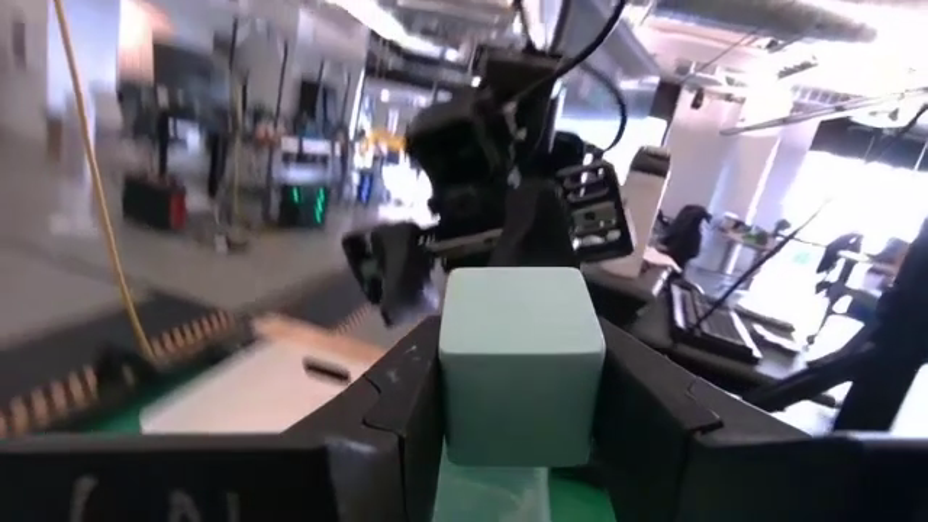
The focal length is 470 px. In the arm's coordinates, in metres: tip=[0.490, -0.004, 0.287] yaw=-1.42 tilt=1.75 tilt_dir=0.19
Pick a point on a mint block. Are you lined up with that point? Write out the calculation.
Mint block: at (519, 363)
Spot straight below the gripper: (511, 347)
Error right in the image ~ -0.003 m
Error up in the image ~ -0.024 m
Image right, in the arm's axes = (cos(yaw), sin(yaw)) = (cos(-1.42), sin(-1.42)) = (0.150, -0.989)
Image up, in the arm's axes = (-sin(yaw), cos(yaw)) = (0.989, 0.150)
Move = error right * image right + error up * image up = -0.003 * (0.150, -0.989) + (-0.024) * (0.989, 0.150) = (-0.024, -0.001) m
Goal = tip + move = (0.490, -0.004) + (-0.024, -0.001) = (0.466, -0.005) m
Distance to move = sqrt((-0.024)**2 + (-0.001)**2) = 0.024 m
Lined up (within 0.02 m)? 0.024 >= 0.02, so no
